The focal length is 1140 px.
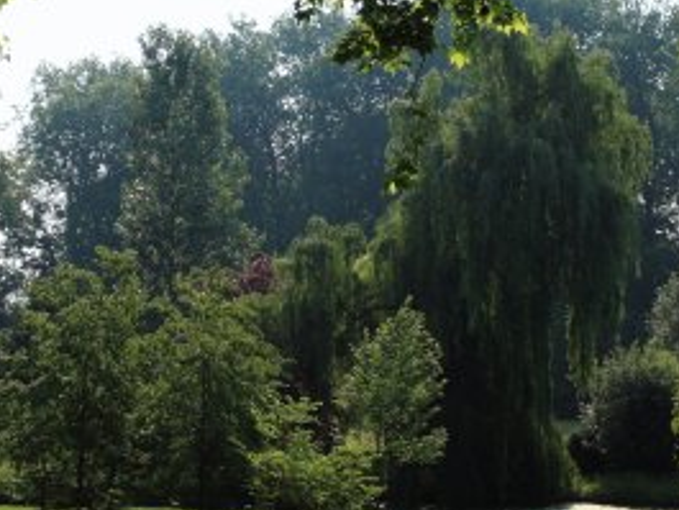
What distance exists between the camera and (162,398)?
2249 centimetres

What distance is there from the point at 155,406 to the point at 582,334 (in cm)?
1239

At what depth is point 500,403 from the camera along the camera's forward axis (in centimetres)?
3052

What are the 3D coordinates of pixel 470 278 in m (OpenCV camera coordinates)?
(3.34, 0.59, 30.20)

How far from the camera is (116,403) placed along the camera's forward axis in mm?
22127

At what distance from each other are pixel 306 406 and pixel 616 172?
11943mm

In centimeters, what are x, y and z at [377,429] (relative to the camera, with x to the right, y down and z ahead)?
(80, 380, 2534)

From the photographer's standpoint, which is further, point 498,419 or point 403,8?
point 498,419

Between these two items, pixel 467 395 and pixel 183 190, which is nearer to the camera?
pixel 467 395

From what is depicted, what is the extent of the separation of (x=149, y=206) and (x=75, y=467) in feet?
139

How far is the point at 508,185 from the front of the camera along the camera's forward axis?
30283 millimetres

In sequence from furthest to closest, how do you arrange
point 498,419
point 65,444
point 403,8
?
point 498,419, point 65,444, point 403,8

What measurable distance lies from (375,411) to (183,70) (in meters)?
43.4

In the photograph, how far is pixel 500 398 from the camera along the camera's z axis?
1200 inches

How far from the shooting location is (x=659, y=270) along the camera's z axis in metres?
69.6

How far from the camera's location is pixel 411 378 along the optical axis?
2533 centimetres

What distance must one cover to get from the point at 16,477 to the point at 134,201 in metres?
42.3

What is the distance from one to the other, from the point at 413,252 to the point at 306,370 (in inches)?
173

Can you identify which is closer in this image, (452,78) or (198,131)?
(452,78)

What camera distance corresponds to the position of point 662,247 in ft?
236

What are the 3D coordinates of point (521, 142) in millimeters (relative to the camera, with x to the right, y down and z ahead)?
(4687, -2951, 30314)

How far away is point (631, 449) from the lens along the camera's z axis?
37.7 meters

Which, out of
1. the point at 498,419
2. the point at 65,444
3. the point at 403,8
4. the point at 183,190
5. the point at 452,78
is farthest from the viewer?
the point at 183,190
